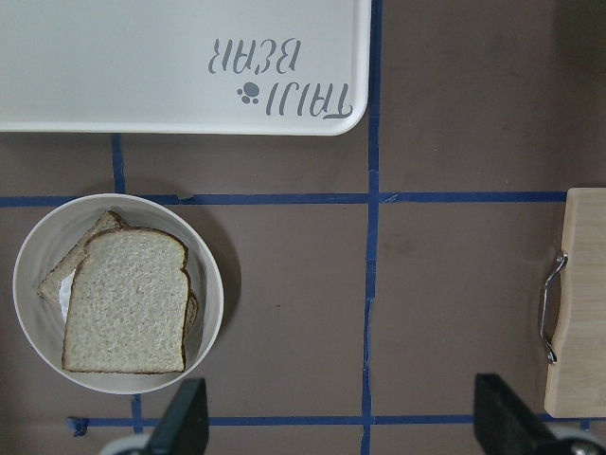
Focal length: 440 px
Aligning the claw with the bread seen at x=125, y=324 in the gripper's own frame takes 7.0 inches to the left and 2.1 inches down.
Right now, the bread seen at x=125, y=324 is 11.9 inches from the gripper tips.
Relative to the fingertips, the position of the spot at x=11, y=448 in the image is lower.
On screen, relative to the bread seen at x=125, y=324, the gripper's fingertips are lower.
